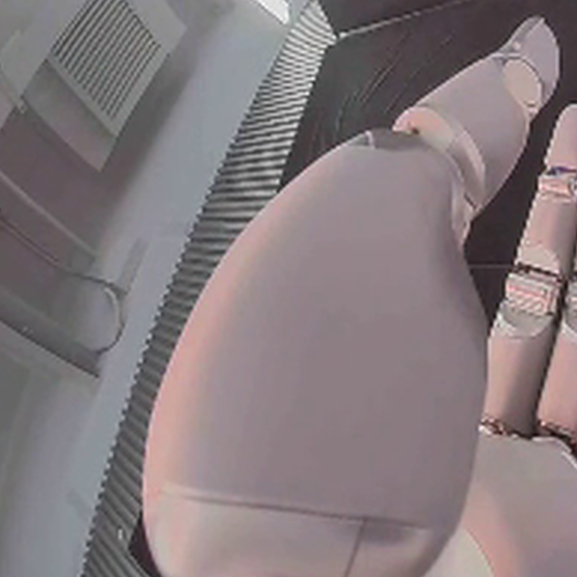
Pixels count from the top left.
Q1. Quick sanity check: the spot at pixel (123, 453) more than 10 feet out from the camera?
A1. nope

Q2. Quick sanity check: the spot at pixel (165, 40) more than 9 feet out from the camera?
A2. nope

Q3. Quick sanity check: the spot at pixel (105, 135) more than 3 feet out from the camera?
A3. yep

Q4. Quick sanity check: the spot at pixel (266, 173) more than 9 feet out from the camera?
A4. nope

